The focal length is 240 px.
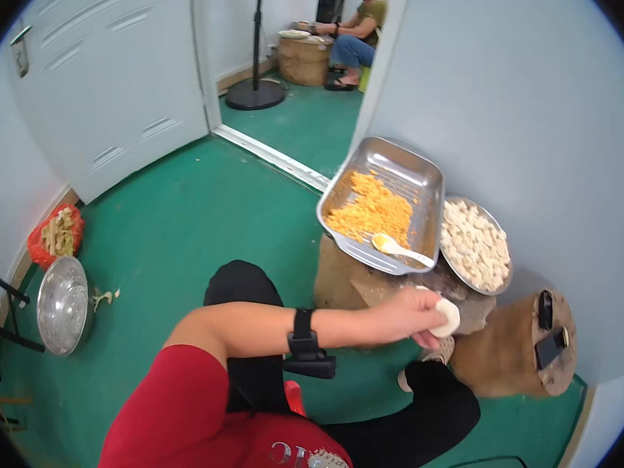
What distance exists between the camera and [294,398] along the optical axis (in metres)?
0.565

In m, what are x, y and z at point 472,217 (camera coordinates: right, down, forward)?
(0.418, -0.044, 0.523)

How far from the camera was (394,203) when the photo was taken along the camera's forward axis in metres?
0.518

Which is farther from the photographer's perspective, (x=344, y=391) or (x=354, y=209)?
(x=344, y=391)

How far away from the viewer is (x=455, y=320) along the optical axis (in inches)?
10.13

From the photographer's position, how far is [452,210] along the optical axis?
0.511 metres

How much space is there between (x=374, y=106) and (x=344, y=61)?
143.4 cm

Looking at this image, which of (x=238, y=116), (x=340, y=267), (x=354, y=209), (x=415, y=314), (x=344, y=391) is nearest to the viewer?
(x=415, y=314)

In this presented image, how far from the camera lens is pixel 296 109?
1.486 m

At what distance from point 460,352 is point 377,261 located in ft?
2.102

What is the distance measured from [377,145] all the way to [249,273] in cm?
47.4

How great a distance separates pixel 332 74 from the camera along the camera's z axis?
77.82 inches

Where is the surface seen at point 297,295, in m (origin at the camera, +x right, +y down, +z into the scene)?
(-0.051, 0.216, 0.818)

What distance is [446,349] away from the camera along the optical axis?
68.9 cm

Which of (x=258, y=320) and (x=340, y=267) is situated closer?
(x=258, y=320)

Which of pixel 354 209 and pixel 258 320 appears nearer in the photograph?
pixel 258 320

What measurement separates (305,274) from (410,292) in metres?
0.609

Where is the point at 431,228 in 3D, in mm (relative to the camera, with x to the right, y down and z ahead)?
(262, -13, 481)

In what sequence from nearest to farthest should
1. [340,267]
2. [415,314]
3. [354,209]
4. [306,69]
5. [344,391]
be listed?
[415,314] → [340,267] → [354,209] → [344,391] → [306,69]

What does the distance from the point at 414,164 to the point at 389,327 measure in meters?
0.487

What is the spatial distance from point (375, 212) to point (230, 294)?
1.114 ft

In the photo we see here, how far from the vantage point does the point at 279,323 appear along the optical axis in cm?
27.0

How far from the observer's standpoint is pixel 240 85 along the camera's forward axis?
147.6 centimetres
